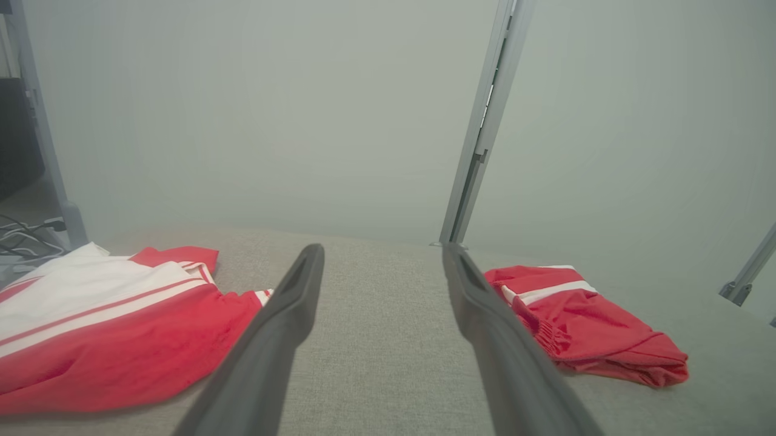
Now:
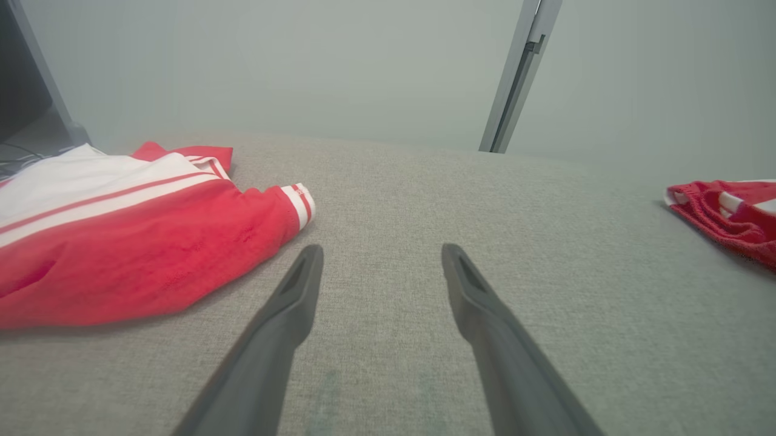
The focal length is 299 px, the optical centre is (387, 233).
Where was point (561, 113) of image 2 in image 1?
[507, 208]
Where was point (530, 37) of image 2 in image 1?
[476, 150]
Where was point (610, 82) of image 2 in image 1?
[545, 185]
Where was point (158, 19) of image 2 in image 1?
[164, 123]
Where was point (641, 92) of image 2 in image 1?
[572, 193]
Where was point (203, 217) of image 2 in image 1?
[190, 320]
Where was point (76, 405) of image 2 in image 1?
out of view
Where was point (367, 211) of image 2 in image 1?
[325, 309]
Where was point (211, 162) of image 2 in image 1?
[200, 267]
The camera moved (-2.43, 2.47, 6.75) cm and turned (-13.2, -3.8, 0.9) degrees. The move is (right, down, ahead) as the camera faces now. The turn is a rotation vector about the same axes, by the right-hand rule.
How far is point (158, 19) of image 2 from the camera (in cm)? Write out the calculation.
In image 1: (164, 123)
Lens distortion: too large to triangulate
Depth ≈ 53.6 cm
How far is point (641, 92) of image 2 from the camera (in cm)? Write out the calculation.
In image 1: (572, 193)
Lens distortion: too large to triangulate
Depth ≈ 61.0 cm
